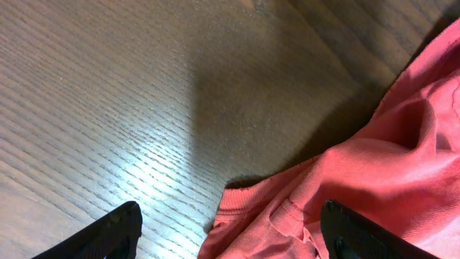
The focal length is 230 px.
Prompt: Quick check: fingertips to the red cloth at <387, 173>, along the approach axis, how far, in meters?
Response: Roughly 0.039 meters.

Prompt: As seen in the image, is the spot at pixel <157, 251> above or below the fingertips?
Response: Below.

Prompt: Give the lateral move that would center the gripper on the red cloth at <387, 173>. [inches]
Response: Right by 3.6 inches.

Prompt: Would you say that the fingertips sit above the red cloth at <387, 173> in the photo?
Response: No.

